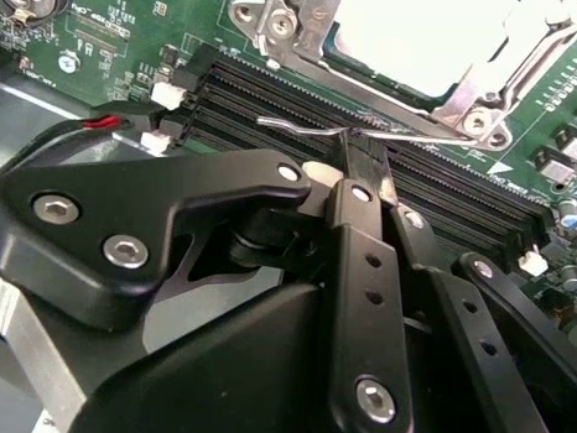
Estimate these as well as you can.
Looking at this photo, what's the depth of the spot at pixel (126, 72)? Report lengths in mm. Roughly 175 mm from the viewpoint.
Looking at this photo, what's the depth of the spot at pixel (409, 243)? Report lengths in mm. Roughly 116 mm from the viewpoint.
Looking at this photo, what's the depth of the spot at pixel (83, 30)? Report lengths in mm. Roughly 167 mm from the viewpoint.
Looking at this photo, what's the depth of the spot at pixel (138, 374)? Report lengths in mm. Roughly 64 mm from the viewpoint.
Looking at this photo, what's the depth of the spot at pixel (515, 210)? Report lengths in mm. Roughly 178 mm from the viewpoint.
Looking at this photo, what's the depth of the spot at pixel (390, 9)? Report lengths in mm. Roughly 133 mm from the viewpoint.
